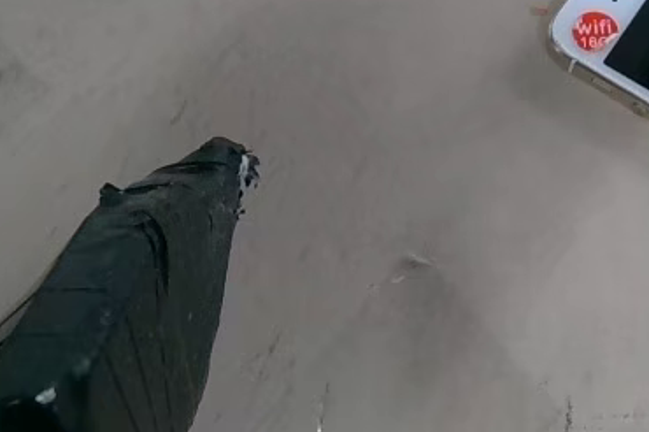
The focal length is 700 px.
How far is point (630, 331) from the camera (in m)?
0.140
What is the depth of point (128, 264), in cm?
6.7
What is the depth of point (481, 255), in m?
0.148
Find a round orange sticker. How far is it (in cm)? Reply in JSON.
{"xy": [593, 30], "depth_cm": 16.5}
